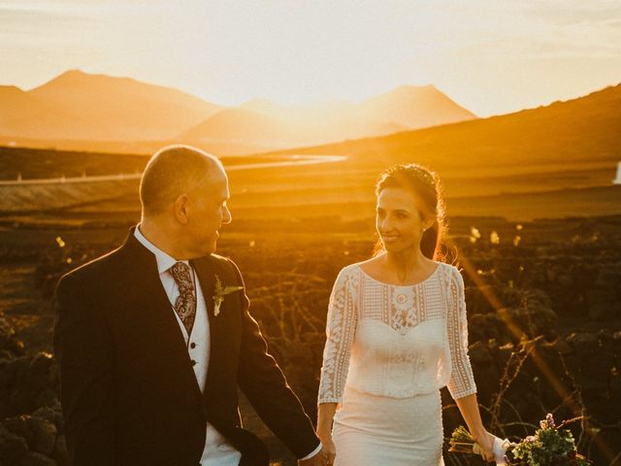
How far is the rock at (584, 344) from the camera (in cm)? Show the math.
Edge pixels: (566, 344), (599, 344)
Physical span ≈ 34.5 cm
Span in the image = 599 - 566 = 33 px
Focal length ≈ 780 px
Distance = focal length * physical span / span in the image = 780 * 34.5 / 33 = 815.5 cm
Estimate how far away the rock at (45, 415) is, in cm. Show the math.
Edge pixels: (33, 412), (57, 420)
Physical span ≈ 20.4 cm
Span in the image = sqrt((57 - 33)^2 + (420 - 412)^2) = 25 px
Distance = focal length * physical span / span in the image = 780 * 20.4 / 25 = 636.5 cm
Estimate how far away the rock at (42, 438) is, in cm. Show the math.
Edge pixels: (42, 417), (42, 453)
Physical span ≈ 27.2 cm
Span in the image = 453 - 417 = 36 px
Distance = focal length * physical span / span in the image = 780 * 27.2 / 36 = 589.3 cm
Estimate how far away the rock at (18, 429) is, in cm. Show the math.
Edge pixels: (1, 422), (30, 439)
Physical span ≈ 25.2 cm
Span in the image = sqrt((30 - 1)^2 + (439 - 422)^2) = 34 px
Distance = focal length * physical span / span in the image = 780 * 25.2 / 34 = 578.1 cm
